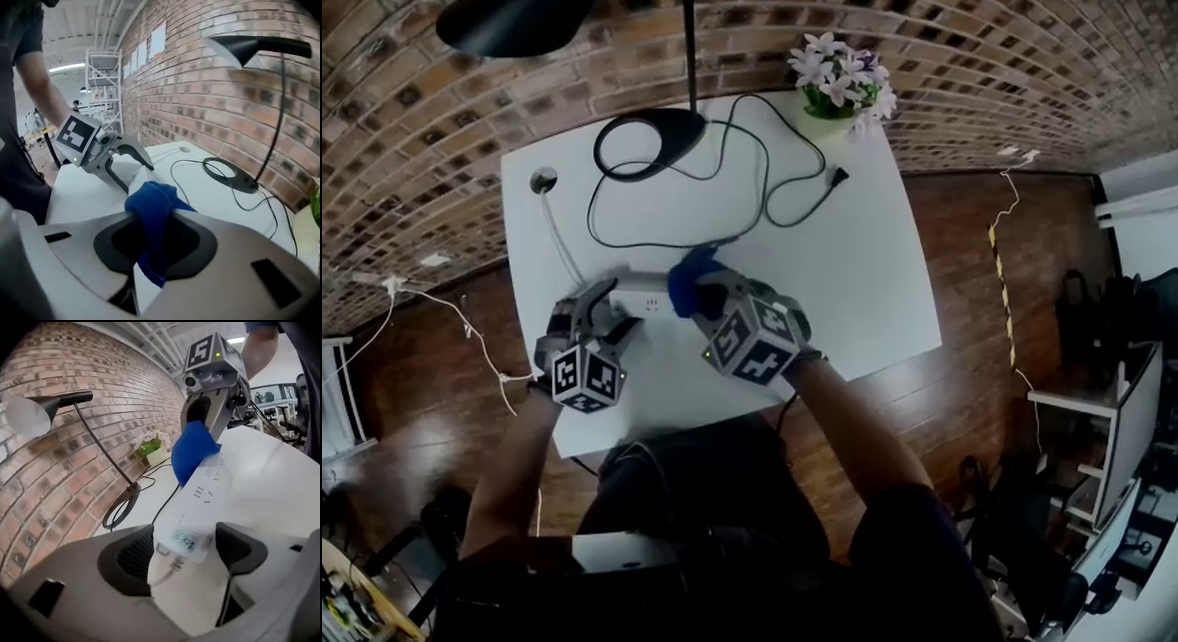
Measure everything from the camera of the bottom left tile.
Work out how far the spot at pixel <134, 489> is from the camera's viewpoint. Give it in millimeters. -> 350 mm
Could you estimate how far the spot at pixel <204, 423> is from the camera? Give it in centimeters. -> 10.5 cm
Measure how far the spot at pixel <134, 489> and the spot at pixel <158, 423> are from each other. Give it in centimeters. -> 72.2 cm
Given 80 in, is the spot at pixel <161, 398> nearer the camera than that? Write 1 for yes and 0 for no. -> 1
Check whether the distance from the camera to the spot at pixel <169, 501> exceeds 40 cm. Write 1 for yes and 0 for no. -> 0
